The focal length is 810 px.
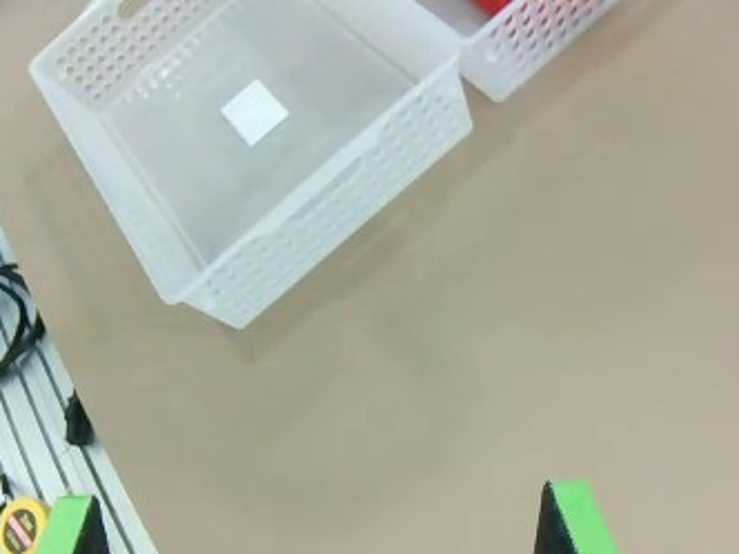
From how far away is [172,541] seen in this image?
17.77 inches

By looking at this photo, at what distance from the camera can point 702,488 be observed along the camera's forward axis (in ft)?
1.183

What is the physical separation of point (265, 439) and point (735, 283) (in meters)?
0.273

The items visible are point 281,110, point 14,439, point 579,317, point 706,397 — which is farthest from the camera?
point 14,439

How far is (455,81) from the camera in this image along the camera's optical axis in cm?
44.0

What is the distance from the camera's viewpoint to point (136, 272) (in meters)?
0.548

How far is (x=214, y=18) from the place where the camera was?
631 mm

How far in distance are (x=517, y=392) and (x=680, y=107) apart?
0.194 meters

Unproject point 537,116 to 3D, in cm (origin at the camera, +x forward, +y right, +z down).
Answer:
(48.2, 10.3, -9.7)

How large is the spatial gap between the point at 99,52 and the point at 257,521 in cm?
38.9

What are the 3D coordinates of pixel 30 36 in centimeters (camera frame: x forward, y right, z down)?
(73.9, -33.7, -24.3)

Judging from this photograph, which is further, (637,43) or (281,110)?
(281,110)

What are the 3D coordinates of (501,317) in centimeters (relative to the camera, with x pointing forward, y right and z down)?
(43.7, 7.2, 2.2)

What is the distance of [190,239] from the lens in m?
0.539

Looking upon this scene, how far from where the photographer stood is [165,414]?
0.490 meters

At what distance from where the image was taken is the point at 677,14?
0.475 metres

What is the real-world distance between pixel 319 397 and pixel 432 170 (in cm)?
15.3

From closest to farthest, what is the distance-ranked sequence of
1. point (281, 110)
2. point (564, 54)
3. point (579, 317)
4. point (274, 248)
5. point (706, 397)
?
point (706, 397) → point (579, 317) → point (274, 248) → point (564, 54) → point (281, 110)

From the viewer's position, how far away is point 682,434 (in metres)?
0.375

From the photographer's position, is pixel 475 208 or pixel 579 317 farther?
pixel 475 208

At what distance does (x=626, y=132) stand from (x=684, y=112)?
37 millimetres

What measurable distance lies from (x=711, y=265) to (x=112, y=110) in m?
0.469
